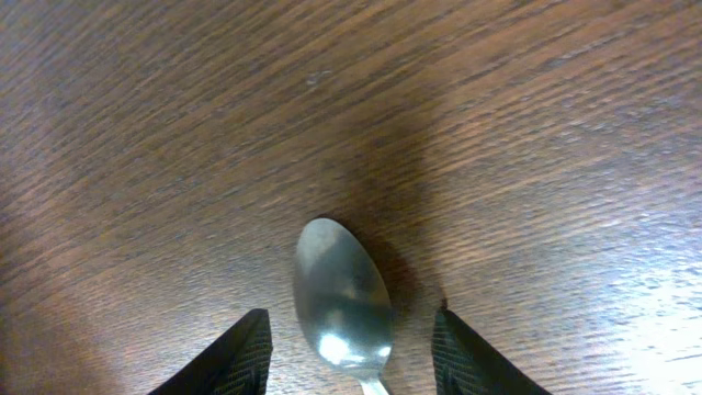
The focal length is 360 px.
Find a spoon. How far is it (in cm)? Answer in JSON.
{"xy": [342, 301], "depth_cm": 9.5}
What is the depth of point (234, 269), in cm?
11.3
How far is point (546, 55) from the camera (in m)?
0.075
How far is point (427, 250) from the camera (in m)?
0.093
